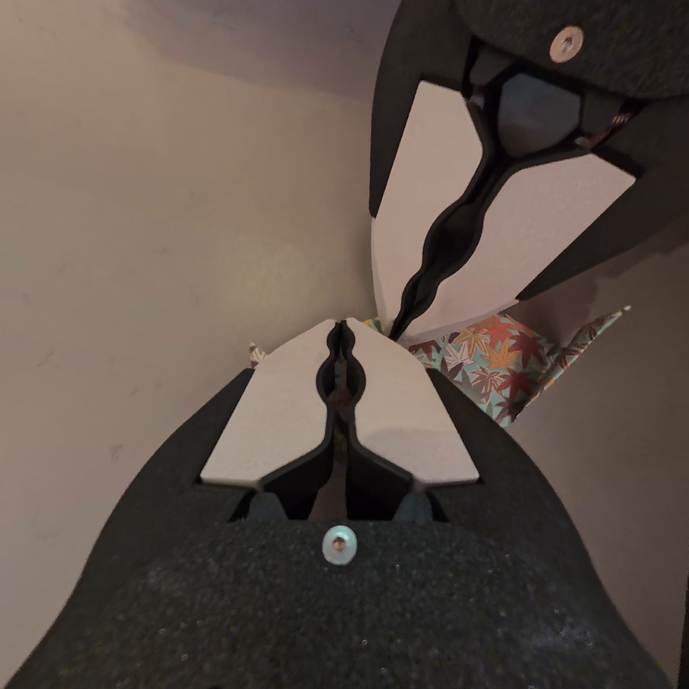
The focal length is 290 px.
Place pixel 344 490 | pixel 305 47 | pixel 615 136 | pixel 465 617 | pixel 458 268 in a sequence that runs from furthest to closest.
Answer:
pixel 305 47
pixel 344 490
pixel 458 268
pixel 615 136
pixel 465 617

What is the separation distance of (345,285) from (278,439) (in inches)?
3.80

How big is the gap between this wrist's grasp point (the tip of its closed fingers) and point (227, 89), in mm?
148

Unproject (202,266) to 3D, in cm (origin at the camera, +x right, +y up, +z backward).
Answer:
(-7.3, 4.0, -14.9)

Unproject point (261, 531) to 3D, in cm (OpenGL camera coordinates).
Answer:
(-1.5, -3.3, -5.1)

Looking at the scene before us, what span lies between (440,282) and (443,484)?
0.233 ft

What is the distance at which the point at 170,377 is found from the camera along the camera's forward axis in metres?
0.14

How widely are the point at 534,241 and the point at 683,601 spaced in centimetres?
18.7

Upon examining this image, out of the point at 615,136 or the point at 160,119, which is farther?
the point at 160,119

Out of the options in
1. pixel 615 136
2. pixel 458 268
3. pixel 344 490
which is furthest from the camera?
pixel 344 490

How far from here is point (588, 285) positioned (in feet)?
0.50

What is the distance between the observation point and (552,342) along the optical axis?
0.15 meters

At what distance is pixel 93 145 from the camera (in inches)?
6.09

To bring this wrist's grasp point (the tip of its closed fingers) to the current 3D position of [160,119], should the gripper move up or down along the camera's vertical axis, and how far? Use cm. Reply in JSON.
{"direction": "up", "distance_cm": 11.3}

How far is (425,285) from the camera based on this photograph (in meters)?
0.15

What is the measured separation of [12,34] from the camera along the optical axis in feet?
0.53

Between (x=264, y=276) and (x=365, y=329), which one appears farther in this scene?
(x=264, y=276)

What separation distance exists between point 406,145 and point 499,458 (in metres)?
0.10

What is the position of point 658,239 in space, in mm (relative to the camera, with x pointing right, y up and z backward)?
(169, 56, -156)

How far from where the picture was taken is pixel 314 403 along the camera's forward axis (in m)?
0.08

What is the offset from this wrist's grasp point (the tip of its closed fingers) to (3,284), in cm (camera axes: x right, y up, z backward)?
(-16.9, 2.0, -0.1)

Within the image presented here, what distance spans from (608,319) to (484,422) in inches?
3.98

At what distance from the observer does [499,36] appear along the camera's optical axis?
2.71 inches

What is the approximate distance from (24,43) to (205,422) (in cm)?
24.9

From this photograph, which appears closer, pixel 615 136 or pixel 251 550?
pixel 251 550

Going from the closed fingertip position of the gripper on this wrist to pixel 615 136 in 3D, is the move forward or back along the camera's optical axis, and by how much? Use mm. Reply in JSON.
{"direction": "back", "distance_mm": 74}

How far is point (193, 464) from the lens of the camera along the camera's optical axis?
66mm
